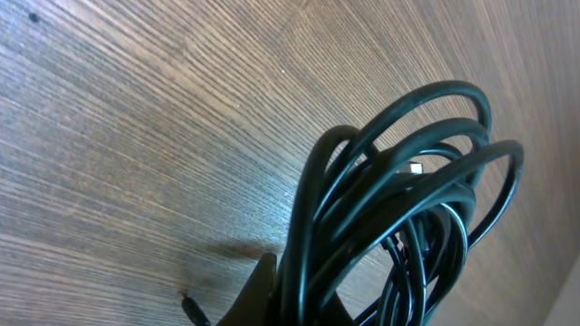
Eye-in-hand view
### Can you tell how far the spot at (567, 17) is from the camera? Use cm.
34.0 centimetres

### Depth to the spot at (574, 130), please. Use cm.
45.2 centimetres

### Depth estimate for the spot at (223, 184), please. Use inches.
6.6 inches

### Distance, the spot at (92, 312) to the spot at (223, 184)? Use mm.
88 millimetres

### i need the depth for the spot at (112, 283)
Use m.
0.148 metres

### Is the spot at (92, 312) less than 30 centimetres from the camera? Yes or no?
yes

